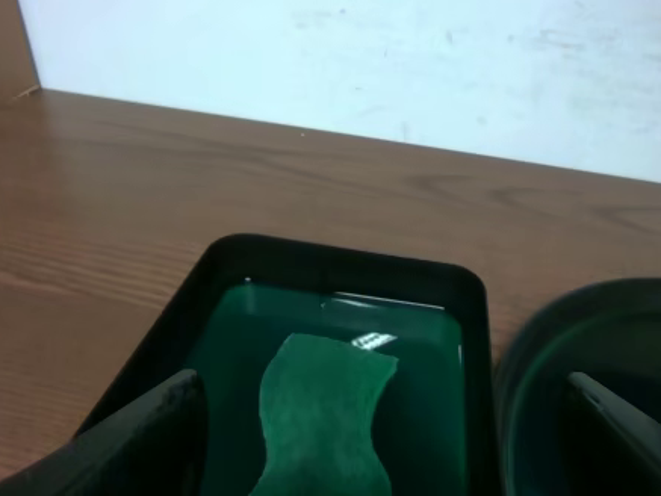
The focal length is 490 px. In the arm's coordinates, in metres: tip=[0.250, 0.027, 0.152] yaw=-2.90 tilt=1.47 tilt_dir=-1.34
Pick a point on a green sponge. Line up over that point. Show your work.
Green sponge: at (324, 381)
Where the gripper would land: below the image
Offset right in the image ≈ -0.016 m
Offset up in the image ≈ 0.114 m
Image right, in the arm's axes = (cos(yaw), sin(yaw)) = (cos(-2.90), sin(-2.90)) = (-0.971, -0.239)
Image up, in the arm's axes = (-sin(yaw), cos(yaw)) = (0.239, -0.971)
Move = offset right * image right + offset up * image up = -0.016 * (-0.971, -0.239) + 0.114 * (0.239, -0.971) = (0.043, -0.107) m
Goal = tip + move = (0.250, 0.027) + (0.043, -0.107) = (0.293, -0.080) m
Distance to move = sqrt(0.043^2 + (-0.107)^2) = 0.115 m
Already lined up (within 0.02 m)? 0.115 >= 0.02, so no
